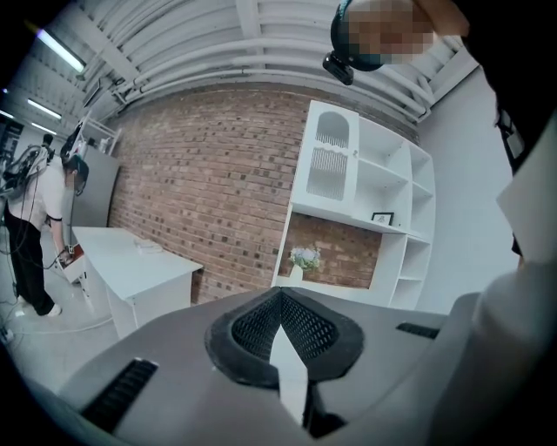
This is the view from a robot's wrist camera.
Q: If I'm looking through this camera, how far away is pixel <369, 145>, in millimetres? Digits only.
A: 776
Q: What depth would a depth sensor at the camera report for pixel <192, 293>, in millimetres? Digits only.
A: 859
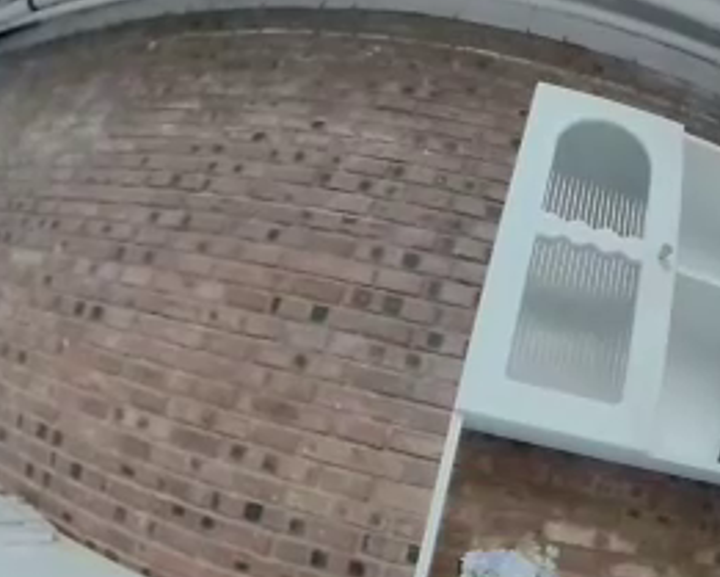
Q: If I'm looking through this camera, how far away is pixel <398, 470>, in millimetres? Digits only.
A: 811
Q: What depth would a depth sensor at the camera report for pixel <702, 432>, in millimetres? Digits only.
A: 631
